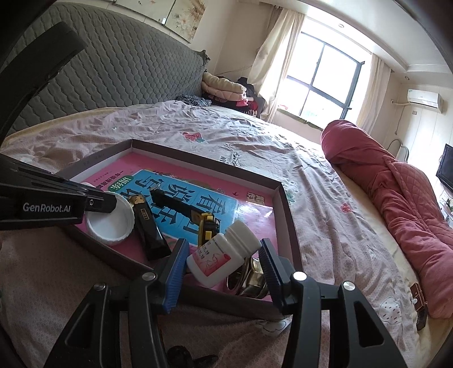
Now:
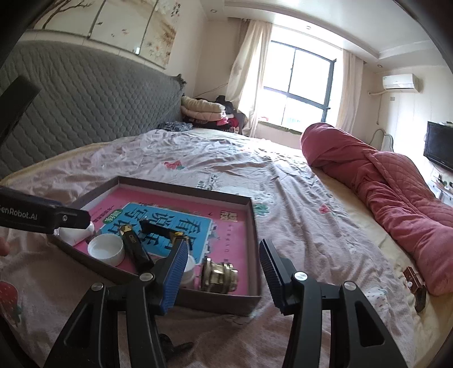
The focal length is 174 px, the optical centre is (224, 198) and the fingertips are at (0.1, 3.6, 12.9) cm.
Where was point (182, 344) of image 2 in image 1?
[203, 358]
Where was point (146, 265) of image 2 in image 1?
[158, 251]
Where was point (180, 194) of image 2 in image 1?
[202, 167]
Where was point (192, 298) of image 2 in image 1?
[215, 300]
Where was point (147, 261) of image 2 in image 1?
[161, 246]
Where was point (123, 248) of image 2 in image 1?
[134, 226]
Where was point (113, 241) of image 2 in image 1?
[122, 215]
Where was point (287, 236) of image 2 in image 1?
[314, 231]
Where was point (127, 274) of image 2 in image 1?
[135, 264]
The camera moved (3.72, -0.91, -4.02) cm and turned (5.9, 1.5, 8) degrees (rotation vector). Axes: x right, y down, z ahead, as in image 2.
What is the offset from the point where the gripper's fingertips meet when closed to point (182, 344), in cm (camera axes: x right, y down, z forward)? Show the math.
In image 1: (203, 358)
Lens distortion: too large to triangulate
Depth ≈ 11.0 cm
Right of the camera ≈ -3.7 cm
Down from the camera ≈ 13.0 cm
From the fingertips = (right, down, depth) - fingertips = (-3.7, 13.0, 11.0) - (0.1, 3.6, 12.9) = (-3.8, 9.4, -1.9) cm
Between the fingers? no
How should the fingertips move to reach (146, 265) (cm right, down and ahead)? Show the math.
In image 1: (158, 251)
Lens distortion: too large to triangulate
Depth ≈ 16.8 cm
Right of the camera ≈ -8.7 cm
Down from the camera ≈ 7.5 cm
From the fingertips = (right, down, depth) - fingertips = (-8.7, 7.5, 16.8) - (0.1, 3.6, 12.9) = (-8.8, 3.9, 3.9) cm
Between the fingers? no
